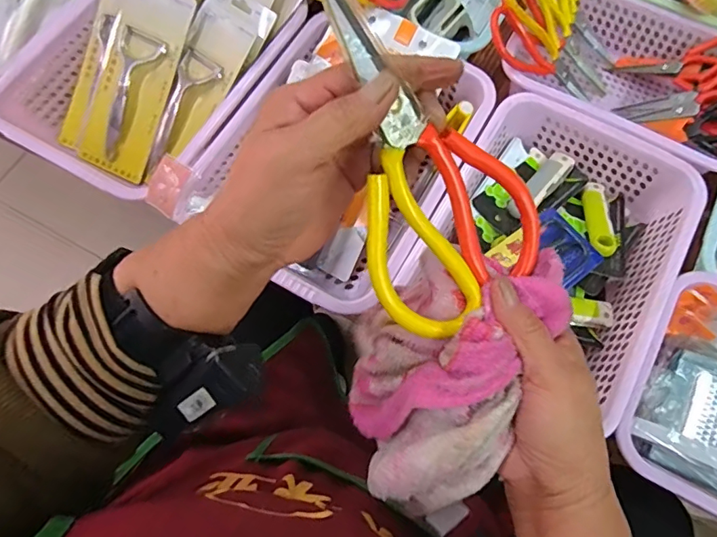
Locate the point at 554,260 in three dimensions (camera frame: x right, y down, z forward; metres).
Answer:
(0.117, -0.005, 0.291)

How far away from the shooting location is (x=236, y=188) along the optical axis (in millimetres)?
244

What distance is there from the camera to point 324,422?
20.92 inches

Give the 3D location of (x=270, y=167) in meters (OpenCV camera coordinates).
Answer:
(-0.040, -0.046, 0.233)

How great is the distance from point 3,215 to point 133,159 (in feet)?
2.337

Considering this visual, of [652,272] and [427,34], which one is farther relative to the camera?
[427,34]

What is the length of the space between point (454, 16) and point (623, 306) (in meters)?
0.446

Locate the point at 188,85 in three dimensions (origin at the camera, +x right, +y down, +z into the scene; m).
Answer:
(-0.195, -0.212, 0.591)

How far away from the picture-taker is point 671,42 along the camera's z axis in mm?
638

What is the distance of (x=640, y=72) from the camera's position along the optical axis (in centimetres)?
65.7

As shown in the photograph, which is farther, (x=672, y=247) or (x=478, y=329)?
(x=672, y=247)

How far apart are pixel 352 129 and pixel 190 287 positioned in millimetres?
118

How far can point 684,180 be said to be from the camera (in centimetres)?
53.3

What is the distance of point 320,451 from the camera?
45.0cm

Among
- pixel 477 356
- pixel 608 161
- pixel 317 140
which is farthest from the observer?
pixel 608 161

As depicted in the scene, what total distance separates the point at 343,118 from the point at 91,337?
0.575 ft

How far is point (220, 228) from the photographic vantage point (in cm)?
25.5

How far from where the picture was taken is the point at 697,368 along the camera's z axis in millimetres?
504

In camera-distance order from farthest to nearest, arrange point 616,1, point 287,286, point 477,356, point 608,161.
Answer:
1. point 616,1
2. point 608,161
3. point 287,286
4. point 477,356

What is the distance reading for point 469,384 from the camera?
0.260m

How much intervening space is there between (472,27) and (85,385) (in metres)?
0.649

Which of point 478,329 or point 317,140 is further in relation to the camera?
point 478,329

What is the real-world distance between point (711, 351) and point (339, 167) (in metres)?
0.467
